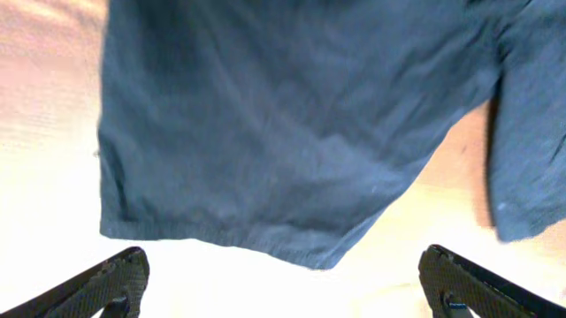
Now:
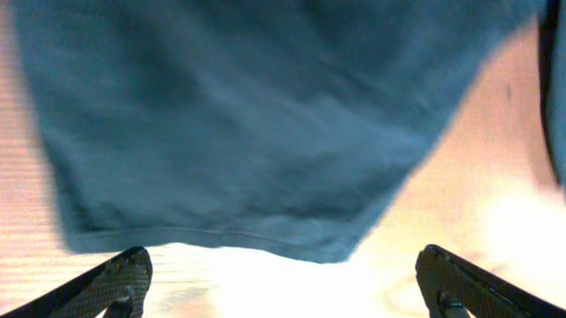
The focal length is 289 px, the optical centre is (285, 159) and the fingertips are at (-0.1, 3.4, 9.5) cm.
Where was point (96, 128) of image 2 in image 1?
[149, 133]
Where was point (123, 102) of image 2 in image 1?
[175, 115]
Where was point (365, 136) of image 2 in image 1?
[360, 169]
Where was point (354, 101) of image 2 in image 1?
[354, 141]
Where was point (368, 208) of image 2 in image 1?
[355, 226]
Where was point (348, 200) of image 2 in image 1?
[340, 219]
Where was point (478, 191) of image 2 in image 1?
[434, 224]
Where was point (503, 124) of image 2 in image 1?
[458, 175]
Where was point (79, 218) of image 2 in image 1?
[118, 208]
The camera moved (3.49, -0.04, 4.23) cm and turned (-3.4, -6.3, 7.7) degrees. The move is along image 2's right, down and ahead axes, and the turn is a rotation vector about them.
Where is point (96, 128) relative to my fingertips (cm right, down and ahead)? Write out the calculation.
In image 1: (149, 133)
Lens distortion: small
With the camera's turn undone = (149, 133) rotated by (3.4, 6.3, -7.7) degrees = (182, 133)
Shift in x = 182 - 96 = 86 px
Pixels from centre = 182 - 285 = -103 px
Depth = (focal length * move right - pixels from centre * move ahead) / shift = (289 * 3.49 - (-103) * 4.23) / 86 = (1008.61 - (-435.69)) / 86 = 1444.3 / 86 = 16.8 cm
Right of the camera = (x - centre x) * depth / focal length = (96 - 285) * 16.8 / 289 = -11.0 cm
Down from the camera = (y - centre y) * depth / focal length = (128 - 159) * 16.8 / 289 = -1.8 cm
Offset = (right, down, depth) - fingertips = (-11.0, -1.8, 16.8) - (-0.1, 3.4, 9.5) = (-10.9, -5.2, 7.3) cm
Between the fingers? no
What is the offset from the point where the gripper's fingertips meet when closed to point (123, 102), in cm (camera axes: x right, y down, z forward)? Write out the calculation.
In image 1: (175, 115)
Lens distortion: small
With the camera's turn undone = (175, 115) rotated by (3.4, 6.3, -7.7) degrees = (203, 112)
Shift in x = 203 - 123 = 80 px
Pixels from centre = 203 - 285 = -82 px
Depth = (focal length * move right - pixels from centre * move ahead) / shift = (289 * 3.49 - (-82) * 4.23) / 80 = (1008.61 - (-346.86)) / 80 = 1355.47 / 80 = 16.9 cm
Right of the camera = (x - centre x) * depth / focal length = (123 - 285) * 16.9 / 289 = -9.5 cm
Down from the camera = (y - centre y) * depth / focal length = (102 - 159) * 16.9 / 289 = -3.3 cm
Offset = (right, down, depth) - fingertips = (-9.5, -3.3, 16.9) - (-0.1, 3.4, 9.5) = (-9.4, -6.7, 7.4) cm
Between the fingers? no
